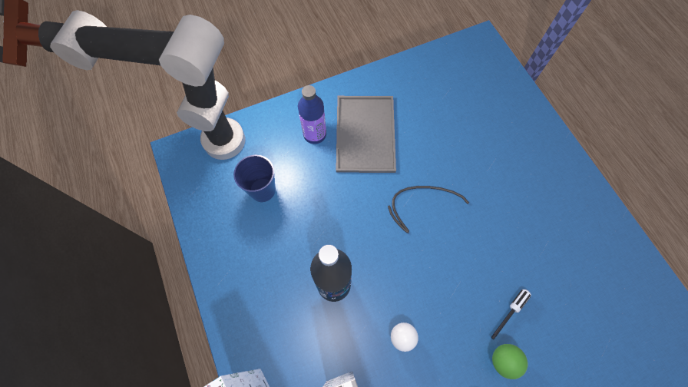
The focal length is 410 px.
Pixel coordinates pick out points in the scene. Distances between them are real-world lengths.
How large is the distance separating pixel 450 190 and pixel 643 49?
1.66 m

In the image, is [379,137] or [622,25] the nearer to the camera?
[379,137]

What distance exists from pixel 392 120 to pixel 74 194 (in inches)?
55.51

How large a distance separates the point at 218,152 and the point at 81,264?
46.9 centimetres

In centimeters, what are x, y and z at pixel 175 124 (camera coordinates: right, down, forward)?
(-75.1, -30.6, 180.6)

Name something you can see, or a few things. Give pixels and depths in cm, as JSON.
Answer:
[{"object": "bottle", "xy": [332, 273], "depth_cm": 69.1}, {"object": "ball", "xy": [404, 337], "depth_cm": 81.8}]

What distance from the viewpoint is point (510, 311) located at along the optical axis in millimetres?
879

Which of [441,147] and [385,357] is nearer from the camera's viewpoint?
[385,357]

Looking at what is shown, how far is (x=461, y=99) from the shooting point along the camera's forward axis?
1.09 m

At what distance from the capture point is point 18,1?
2.767ft

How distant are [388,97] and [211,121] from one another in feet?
1.53

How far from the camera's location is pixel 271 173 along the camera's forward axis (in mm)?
955

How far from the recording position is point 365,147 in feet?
3.40

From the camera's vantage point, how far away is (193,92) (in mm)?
789

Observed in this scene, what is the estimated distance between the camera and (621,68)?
1903mm

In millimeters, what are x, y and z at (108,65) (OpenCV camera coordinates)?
(-1119, -608, 1927)

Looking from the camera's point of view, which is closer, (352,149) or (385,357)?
(385,357)

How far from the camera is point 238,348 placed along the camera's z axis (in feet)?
2.84
